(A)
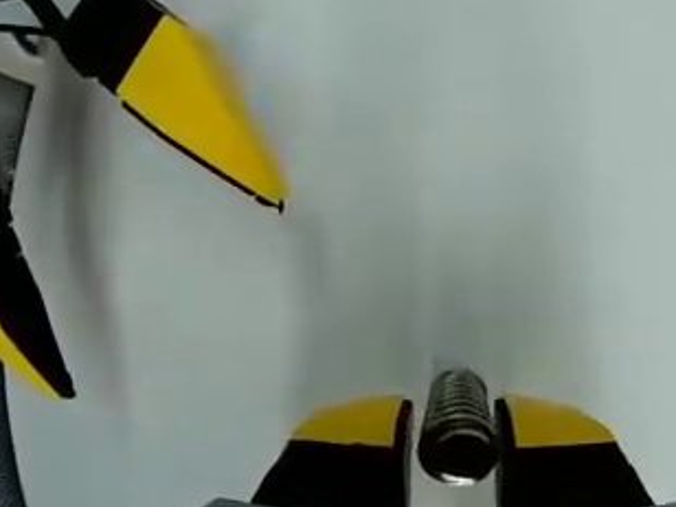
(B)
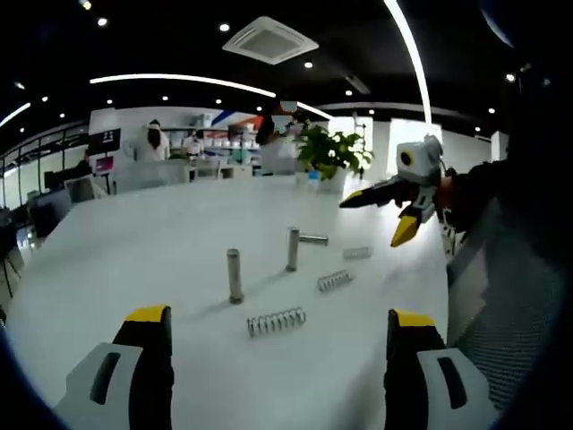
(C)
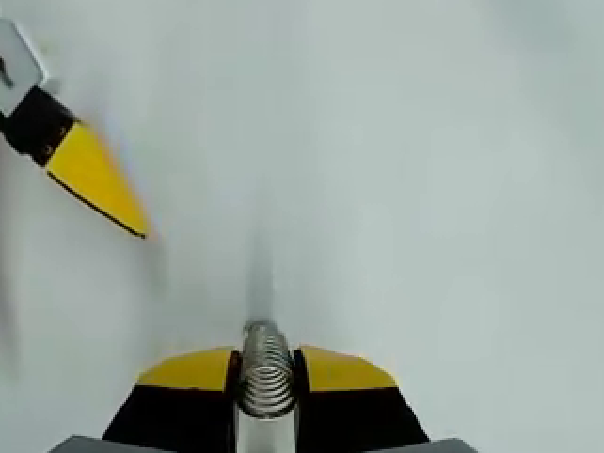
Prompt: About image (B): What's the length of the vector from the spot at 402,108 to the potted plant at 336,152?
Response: 162.5 inches.

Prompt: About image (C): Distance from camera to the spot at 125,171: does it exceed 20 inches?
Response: No.

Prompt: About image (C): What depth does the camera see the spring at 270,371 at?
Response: 4.3 inches.

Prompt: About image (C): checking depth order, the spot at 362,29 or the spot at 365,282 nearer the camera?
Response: The spot at 365,282.

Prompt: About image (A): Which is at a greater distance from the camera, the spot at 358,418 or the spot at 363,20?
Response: The spot at 363,20.

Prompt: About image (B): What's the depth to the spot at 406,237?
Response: 8.0 inches.

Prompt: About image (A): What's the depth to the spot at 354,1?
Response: 6.0 inches.

